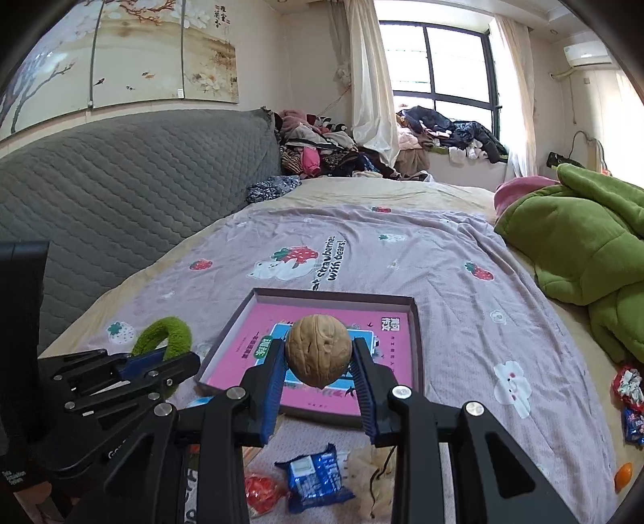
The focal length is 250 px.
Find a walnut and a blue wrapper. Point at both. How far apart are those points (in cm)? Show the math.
Walnut: pixel (318, 341), depth ≈ 10.7 cm
Blue wrapper: pixel (314, 475), depth ≈ 18.5 cm
Offset across the image ≈ 16.1 cm
Depth offset = 18.5 - 10.7 = 7.8 cm
Straight-line distance = √(offset across the image² + depth offset²) = √(16.1² + 7.8²) = 17.9 cm
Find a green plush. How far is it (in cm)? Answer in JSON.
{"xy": [171, 328], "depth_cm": 17.4}
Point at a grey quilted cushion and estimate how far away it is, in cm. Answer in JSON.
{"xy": [133, 208], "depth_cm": 64.2}
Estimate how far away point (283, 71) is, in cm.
192.8
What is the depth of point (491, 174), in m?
2.075
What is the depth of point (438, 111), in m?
2.346
